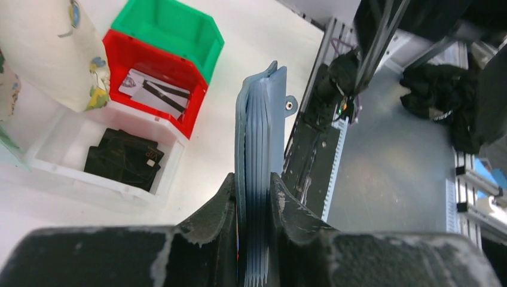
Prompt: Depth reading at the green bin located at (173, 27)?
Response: 525 millimetres

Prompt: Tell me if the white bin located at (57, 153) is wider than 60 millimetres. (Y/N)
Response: Y

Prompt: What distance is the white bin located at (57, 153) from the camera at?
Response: 368 millimetres

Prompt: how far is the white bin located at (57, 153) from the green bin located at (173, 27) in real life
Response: 320 millimetres

